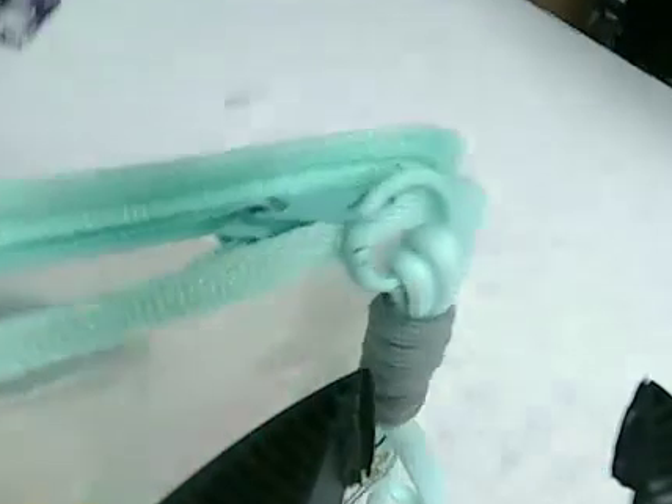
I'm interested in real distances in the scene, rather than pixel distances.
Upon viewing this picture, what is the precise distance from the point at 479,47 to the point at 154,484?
326 mm

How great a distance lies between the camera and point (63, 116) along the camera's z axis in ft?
1.362

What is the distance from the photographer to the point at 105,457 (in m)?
0.305

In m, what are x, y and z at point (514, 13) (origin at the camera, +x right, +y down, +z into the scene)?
(0.121, -0.163, 0.479)

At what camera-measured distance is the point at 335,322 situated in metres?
0.344

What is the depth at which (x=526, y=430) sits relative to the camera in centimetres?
31.4

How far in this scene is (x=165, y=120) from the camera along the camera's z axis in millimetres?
417

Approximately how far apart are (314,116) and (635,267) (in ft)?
0.659

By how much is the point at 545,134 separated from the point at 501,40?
84 mm

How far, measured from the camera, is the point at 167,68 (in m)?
0.440

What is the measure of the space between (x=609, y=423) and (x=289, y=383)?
150 millimetres

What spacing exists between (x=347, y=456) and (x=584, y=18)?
5.056ft

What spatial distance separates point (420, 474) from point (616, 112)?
0.884 feet

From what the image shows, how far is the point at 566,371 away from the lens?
331 millimetres

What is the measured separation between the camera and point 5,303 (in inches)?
13.62

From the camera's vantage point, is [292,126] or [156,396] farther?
[292,126]

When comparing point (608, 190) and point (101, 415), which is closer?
point (101, 415)

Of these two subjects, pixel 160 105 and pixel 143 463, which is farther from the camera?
pixel 160 105

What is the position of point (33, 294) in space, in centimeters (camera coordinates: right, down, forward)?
(-14.0, 2.0, 34.9)

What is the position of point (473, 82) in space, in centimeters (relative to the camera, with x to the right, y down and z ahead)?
(8.6, -10.6, 44.1)

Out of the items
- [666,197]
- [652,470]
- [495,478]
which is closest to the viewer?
[652,470]

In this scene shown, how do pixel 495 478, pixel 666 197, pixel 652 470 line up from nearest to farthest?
1. pixel 652 470
2. pixel 495 478
3. pixel 666 197

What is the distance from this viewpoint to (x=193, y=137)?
0.409m
